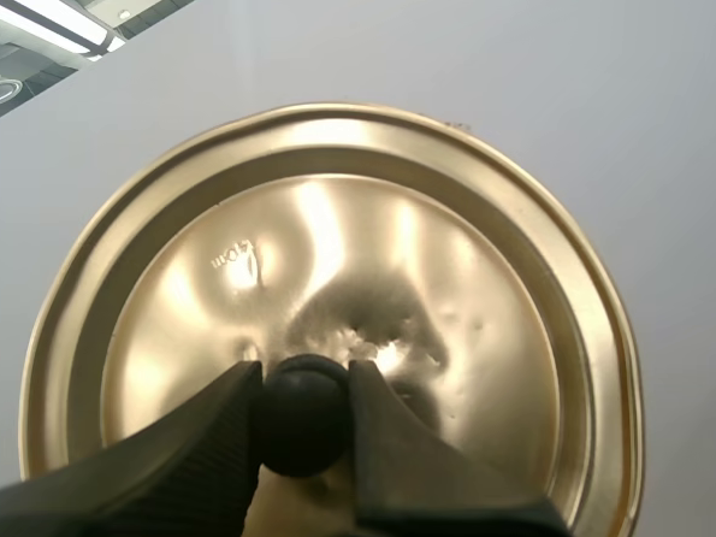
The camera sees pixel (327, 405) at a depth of 11.7 cm.
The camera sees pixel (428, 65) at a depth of 32.8 cm.
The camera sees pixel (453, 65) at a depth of 32.8 cm.
